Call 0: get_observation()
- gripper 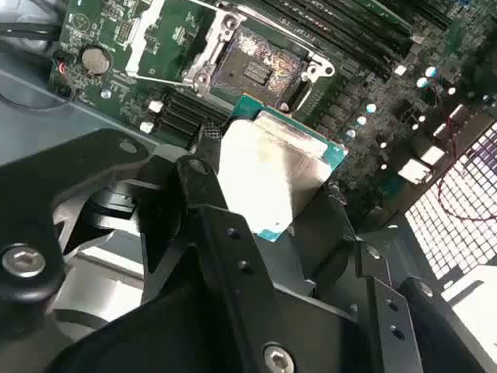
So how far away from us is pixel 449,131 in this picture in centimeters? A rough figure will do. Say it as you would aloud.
thirty-one centimetres
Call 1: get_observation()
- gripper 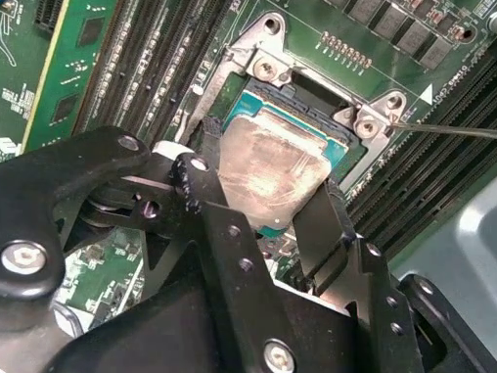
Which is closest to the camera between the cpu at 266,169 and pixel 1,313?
pixel 1,313
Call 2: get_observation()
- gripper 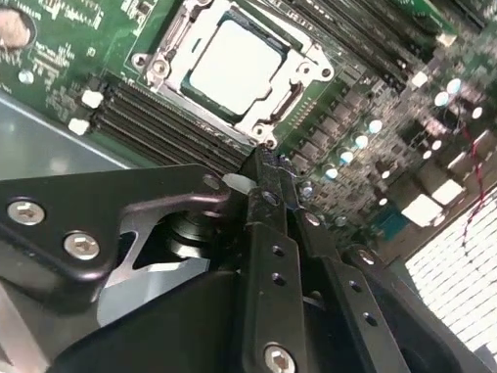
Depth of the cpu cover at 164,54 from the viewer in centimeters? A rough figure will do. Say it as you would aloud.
twenty-two centimetres
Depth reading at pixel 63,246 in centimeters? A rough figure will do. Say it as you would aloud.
seven centimetres
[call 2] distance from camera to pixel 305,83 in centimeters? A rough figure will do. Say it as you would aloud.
twenty-three centimetres
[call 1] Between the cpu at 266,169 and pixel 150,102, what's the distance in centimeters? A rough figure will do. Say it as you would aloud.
five centimetres
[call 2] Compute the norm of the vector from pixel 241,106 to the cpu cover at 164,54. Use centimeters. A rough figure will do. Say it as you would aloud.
five centimetres
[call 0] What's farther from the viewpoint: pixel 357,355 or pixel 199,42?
pixel 199,42
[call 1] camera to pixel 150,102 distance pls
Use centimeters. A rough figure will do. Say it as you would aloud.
fifteen centimetres
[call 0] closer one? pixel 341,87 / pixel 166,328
pixel 166,328
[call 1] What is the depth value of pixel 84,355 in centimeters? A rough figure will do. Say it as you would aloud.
five centimetres
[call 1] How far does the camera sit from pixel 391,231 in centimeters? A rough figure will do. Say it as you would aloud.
nineteen centimetres
